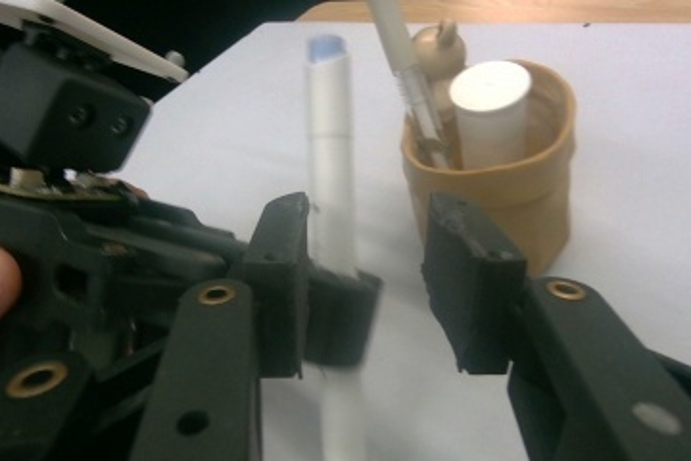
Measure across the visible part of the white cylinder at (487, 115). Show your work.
True size ≈ 2.3 cm
Endpoints: (457, 115), (524, 115)
Size in the image = 524 - 457 = 67 px
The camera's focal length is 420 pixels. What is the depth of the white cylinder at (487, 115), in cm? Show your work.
Distance from the camera = focal length · true size / size in the image = 420 · 2.3 / 67 = 14.4 cm
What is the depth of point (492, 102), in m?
0.139
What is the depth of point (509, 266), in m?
0.076
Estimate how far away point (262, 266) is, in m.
0.072
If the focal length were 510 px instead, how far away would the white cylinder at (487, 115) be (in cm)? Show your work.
Distance from the camera = focal length · true size / size in the image = 510 · 2.3 / 67 = 17.5 cm
